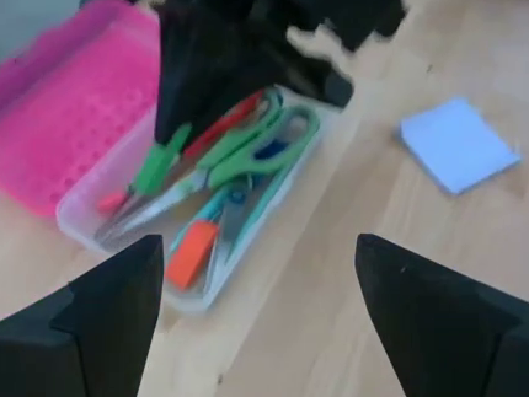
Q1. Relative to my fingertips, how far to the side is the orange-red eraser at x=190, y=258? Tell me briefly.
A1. 0.036 meters to the left.

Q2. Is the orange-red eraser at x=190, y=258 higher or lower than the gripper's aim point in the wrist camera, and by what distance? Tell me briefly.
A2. You need 0.090 meters down.

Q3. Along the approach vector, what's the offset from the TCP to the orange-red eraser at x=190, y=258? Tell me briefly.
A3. The orange-red eraser at x=190, y=258: 0.149 meters.

